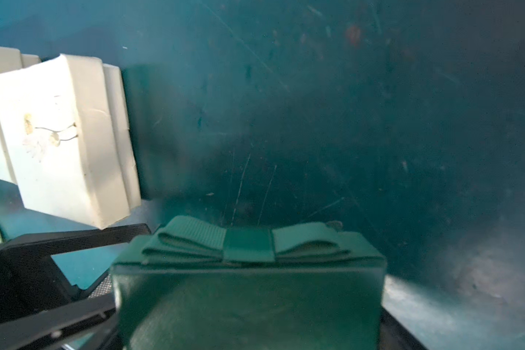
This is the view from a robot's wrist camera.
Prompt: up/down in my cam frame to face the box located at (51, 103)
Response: up

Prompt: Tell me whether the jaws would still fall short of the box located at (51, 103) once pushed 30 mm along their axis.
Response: yes

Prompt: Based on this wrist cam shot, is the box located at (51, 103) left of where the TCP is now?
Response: yes

